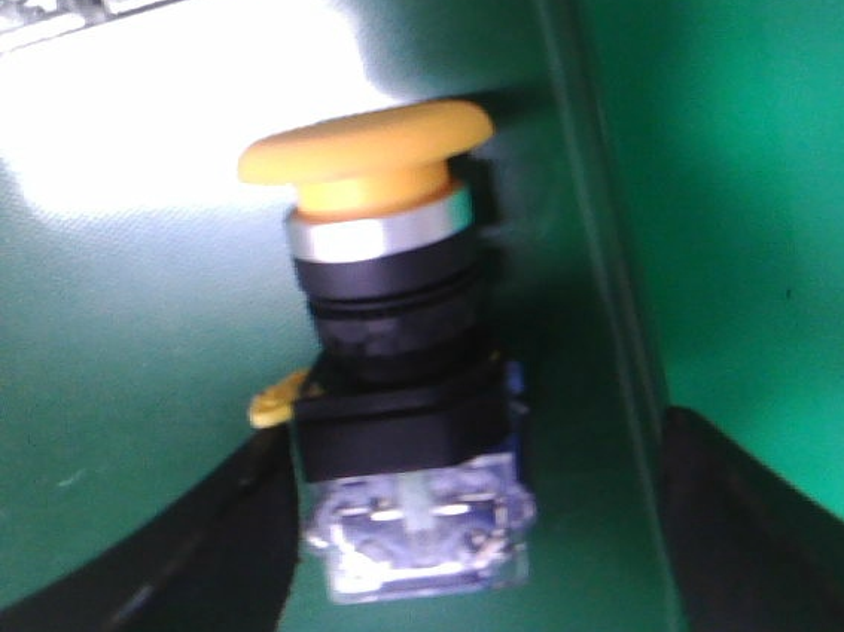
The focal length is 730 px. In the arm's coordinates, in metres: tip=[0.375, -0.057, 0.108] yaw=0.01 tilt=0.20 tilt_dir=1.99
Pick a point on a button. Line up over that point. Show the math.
Button: at (387, 366)
Going straight down, the gripper lands at: (490, 471)
Error right in the image ≈ -0.016 m
Error up in the image ≈ 0.018 m
Image right, in the arm's axes = (cos(yaw), sin(yaw)) = (cos(0.01), sin(0.01)) = (1.000, 0.010)
Image up, in the arm's axes = (-sin(yaw), cos(yaw)) = (-0.010, 1.000)
Move = error right * image right + error up * image up = -0.016 * (1.000, 0.010) + 0.018 * (-0.010, 1.000) = (-0.016, 0.018) m
Goal = tip + move = (0.375, -0.057) + (-0.016, 0.018) = (0.359, -0.039) m
Distance to move = sqrt((-0.016)^2 + 0.018^2) = 0.024 m
Lined up before moving (within 0.02 m)? 0.024 >= 0.02, so no
